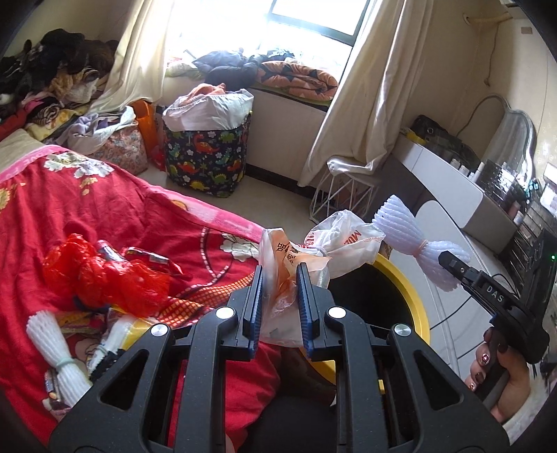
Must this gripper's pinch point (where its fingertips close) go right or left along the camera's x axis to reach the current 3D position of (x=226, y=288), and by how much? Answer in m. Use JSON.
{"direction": "left", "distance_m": 0.064}

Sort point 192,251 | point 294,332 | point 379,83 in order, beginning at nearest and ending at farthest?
point 294,332 → point 192,251 → point 379,83

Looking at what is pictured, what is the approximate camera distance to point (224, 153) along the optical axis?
3.534 ft

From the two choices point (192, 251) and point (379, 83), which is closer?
point (192, 251)

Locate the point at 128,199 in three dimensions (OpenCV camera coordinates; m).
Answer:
(-0.249, -0.038, 0.292)

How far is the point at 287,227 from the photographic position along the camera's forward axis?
1.263 m

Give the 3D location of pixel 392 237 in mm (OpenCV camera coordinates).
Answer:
(142, 19, 239)

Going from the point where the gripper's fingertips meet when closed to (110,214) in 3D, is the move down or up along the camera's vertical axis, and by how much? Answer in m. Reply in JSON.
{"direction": "up", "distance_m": 0.047}

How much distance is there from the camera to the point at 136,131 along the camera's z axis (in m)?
1.081

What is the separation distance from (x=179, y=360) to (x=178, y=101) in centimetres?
122.6

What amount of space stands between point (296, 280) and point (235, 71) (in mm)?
1424

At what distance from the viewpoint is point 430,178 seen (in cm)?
70.0

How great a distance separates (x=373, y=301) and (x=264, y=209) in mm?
1012

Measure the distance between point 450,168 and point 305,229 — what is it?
2.906 feet

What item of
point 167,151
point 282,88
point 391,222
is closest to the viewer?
point 391,222

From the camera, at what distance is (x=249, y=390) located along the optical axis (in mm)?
178

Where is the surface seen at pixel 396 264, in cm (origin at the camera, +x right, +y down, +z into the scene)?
(49.3, 17.6, 78.3)

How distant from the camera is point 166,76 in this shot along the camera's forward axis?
1174 mm

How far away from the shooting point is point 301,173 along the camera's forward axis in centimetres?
148.6

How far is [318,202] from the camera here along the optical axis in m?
1.416

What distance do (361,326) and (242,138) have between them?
1.207m

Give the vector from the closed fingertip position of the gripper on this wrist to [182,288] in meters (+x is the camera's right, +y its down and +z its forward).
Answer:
(-0.113, 0.044, 0.097)

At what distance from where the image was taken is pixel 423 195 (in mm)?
1274

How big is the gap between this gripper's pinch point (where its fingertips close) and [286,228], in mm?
1126

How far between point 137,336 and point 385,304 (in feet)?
1.340

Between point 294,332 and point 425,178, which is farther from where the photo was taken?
point 425,178

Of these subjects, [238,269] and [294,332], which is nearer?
[294,332]
